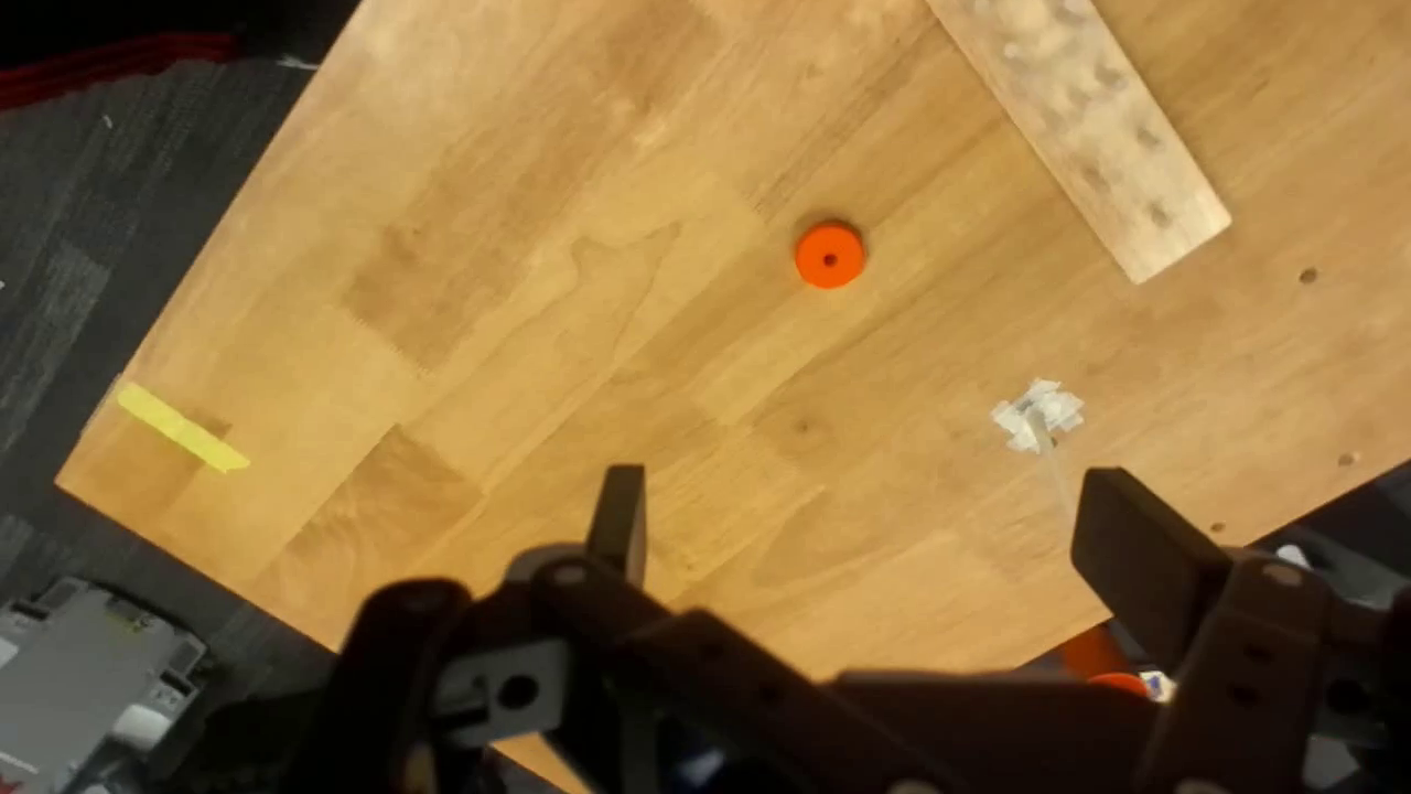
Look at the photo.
open gripper how much for the orange disc seen at (830, 255) (mm)? No need to be exact. 37
The orange disc seen at (830, 255) or the yellow tape strip, farther from camera? yellow tape strip
